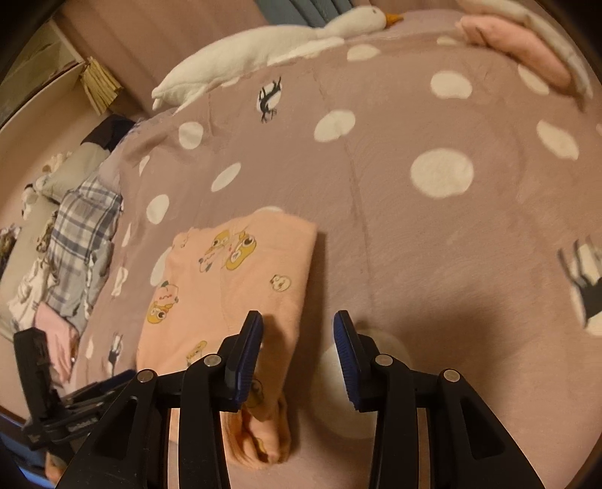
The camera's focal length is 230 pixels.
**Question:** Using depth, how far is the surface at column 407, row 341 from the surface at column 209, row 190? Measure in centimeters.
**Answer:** 38.7 cm

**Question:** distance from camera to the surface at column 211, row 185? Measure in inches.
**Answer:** 15.3 in

